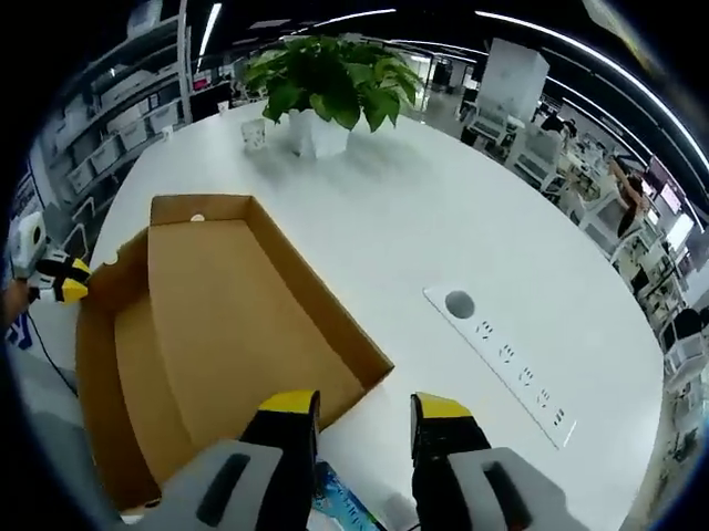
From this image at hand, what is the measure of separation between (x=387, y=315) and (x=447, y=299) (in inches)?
3.22

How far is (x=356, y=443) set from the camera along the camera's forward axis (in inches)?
7.00

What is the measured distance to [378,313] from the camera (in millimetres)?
260

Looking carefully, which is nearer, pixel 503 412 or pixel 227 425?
pixel 227 425

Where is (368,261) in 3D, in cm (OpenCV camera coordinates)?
(0.3, -3.0, 30.3)

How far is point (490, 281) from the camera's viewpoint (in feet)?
1.00

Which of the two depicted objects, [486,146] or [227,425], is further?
[486,146]

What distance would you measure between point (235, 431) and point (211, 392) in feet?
0.11

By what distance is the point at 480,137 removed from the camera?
2.41m

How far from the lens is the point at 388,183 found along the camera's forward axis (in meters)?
0.43

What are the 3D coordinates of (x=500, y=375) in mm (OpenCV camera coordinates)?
(155, 105, 225)

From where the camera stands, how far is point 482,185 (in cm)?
49.0

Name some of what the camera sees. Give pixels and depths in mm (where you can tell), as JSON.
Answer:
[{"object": "leafy potted plant", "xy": [327, 77]}, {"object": "small cup", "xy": [254, 134], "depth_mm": 460}, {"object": "socket strip", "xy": [504, 356], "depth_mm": 239}]

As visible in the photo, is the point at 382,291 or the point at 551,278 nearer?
the point at 382,291

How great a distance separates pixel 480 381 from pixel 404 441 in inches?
4.17

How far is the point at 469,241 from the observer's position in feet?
1.15

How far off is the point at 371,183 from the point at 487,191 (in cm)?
28.6

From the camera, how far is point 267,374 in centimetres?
16.7
